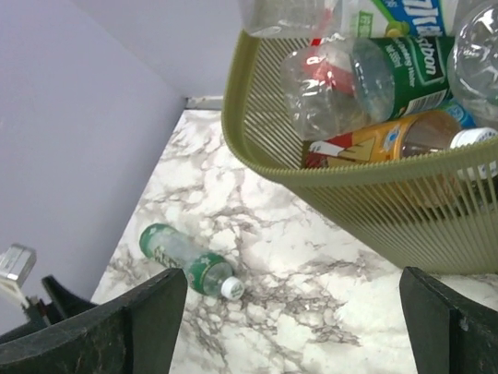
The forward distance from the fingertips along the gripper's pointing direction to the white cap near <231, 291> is 8.1 in.
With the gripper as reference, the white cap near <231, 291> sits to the left.
